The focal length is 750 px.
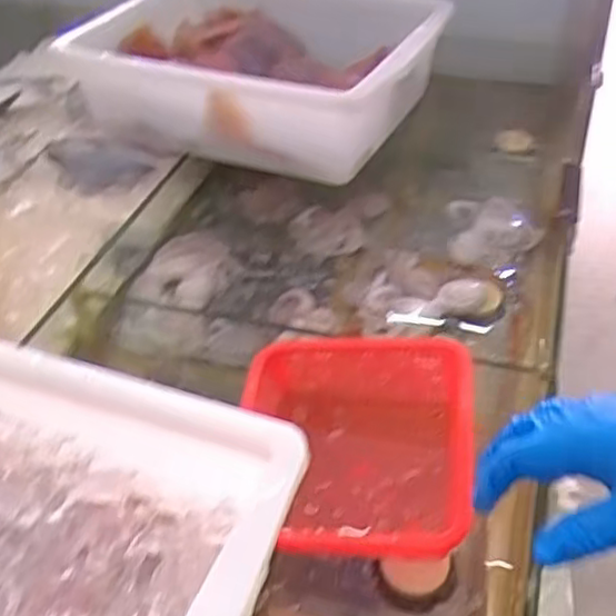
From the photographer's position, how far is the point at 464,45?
3.602 ft

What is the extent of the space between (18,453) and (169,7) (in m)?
0.717

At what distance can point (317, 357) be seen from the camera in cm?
69.6

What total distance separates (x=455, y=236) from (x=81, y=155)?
0.478m

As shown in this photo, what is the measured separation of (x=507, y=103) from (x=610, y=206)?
0.967 metres

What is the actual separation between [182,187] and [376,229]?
0.242 meters

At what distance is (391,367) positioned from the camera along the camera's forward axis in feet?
2.272

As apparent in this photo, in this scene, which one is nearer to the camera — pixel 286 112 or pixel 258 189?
pixel 286 112

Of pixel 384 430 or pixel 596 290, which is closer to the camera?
pixel 384 430

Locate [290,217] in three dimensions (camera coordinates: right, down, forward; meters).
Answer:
(-0.021, -0.113, 0.932)

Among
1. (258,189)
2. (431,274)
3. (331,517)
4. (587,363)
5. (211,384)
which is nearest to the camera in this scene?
(331,517)

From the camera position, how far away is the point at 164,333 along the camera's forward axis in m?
0.780

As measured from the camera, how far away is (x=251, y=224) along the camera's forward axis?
3.058 ft

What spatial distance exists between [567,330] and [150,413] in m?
1.444

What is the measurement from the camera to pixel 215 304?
2.773 ft

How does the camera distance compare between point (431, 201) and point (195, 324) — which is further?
point (431, 201)

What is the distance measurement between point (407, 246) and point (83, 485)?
51.6 centimetres

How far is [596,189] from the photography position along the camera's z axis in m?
1.981

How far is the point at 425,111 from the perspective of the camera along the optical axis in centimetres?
100.1

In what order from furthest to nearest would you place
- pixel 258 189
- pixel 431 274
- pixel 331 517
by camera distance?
pixel 258 189, pixel 431 274, pixel 331 517

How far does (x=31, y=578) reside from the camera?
465mm

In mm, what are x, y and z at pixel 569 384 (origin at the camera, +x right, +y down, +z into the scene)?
(616, 179, 1739)

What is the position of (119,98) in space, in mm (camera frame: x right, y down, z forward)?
(-223, -249, 898)
